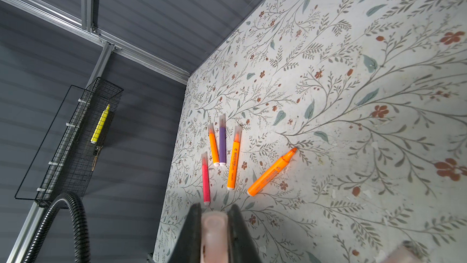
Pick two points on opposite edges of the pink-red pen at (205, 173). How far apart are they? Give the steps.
Actual size ≈ 13.6 cm
Edge pixels: (204, 153), (207, 205)
Size in pixels = √((207 − 204)² + (205 − 153)²) = 52 px
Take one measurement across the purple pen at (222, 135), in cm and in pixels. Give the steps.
Actual size ≈ 13.4 cm
Edge pixels: (222, 114), (222, 165)
Size in pixels = 165 − 114 = 51 px
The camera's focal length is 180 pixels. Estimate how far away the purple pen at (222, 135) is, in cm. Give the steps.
Distance = focal length × actual size / size in pixels = 180 × 13.4 / 51 = 47.3 cm
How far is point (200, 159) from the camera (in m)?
0.560
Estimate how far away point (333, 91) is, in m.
0.276
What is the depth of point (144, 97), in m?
0.831
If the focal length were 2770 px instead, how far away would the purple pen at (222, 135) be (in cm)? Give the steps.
Distance = focal length × actual size / size in pixels = 2770 × 13.4 / 51 = 727.8 cm
